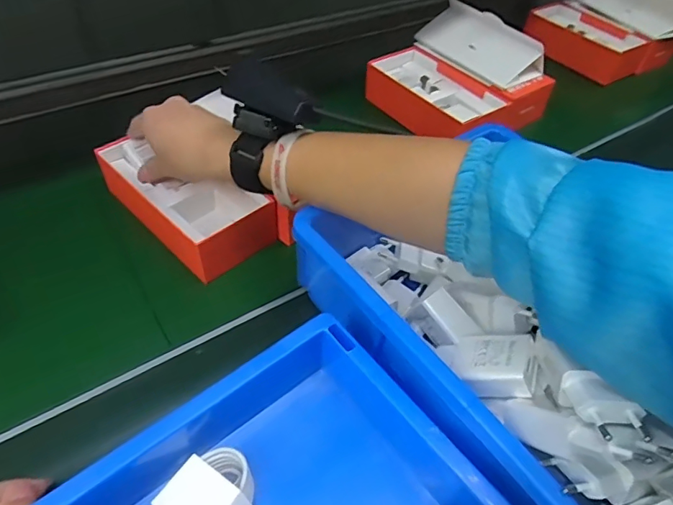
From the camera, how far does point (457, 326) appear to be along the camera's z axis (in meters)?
0.34

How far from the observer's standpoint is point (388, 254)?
1.409ft

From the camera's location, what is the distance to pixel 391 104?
0.63m

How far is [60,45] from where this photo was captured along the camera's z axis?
1.15 meters

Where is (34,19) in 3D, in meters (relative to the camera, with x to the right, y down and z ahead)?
(-0.687, -0.531, 1.096)

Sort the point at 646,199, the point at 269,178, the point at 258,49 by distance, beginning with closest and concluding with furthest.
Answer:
the point at 646,199
the point at 269,178
the point at 258,49

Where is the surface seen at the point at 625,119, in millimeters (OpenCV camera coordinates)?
(465, -215, 766)

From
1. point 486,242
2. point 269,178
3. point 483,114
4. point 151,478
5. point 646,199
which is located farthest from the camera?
point 483,114

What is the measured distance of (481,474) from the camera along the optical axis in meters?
0.28

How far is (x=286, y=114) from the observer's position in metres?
0.34

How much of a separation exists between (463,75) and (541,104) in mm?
117

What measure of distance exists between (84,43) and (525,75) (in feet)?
3.46

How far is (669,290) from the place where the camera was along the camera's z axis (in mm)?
194

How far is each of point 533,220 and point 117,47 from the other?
128.2cm

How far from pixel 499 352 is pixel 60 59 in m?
1.28

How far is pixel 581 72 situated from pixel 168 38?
1.04m

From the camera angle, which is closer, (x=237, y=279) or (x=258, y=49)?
(x=237, y=279)

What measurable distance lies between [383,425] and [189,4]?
1289mm

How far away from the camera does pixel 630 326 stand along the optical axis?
0.21m

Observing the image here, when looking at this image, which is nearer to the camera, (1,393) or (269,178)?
(269,178)

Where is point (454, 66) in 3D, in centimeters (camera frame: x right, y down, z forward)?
(15.9, -25.1, 64.3)

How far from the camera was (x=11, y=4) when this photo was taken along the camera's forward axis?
1.06 m

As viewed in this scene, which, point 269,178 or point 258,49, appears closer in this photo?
point 269,178
